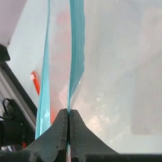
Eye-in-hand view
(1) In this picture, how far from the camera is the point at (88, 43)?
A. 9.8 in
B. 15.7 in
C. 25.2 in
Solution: B
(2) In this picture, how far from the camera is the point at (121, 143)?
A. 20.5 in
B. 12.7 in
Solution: B
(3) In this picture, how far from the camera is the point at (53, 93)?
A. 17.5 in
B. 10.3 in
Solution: A
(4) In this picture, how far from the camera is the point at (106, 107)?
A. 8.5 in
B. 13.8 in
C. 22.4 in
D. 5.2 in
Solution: B
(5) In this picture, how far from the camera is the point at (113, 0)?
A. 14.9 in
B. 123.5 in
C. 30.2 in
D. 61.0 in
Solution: A
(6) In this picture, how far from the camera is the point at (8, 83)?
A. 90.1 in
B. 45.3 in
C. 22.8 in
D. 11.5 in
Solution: C
